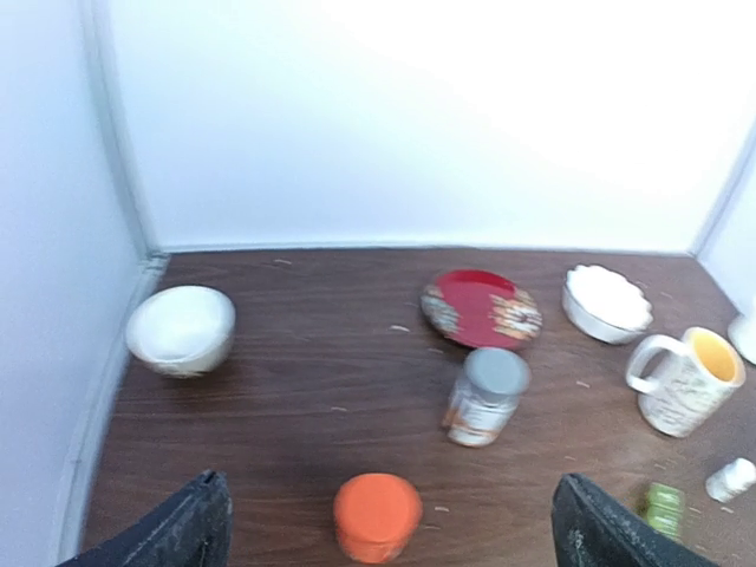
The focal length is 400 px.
Question for the scene: gripper goes 69 cm ahead in its facing direction — is the white bowl at (180, 331) still beyond it? -> No.
How far across, left or right, is the white bowl at (180, 331) from the jaws? Reply in plain English. -> Roughly 26 cm to the left for the white bowl at (180, 331).
Relative to the hand, does the orange cap fall on the left or right? Answer in a sentence. -> The answer is left.
Vertically, in the tool's frame, how far is it from the tool tip's line to the orange cap? Tell me briefly. -> Roughly 15 cm down.
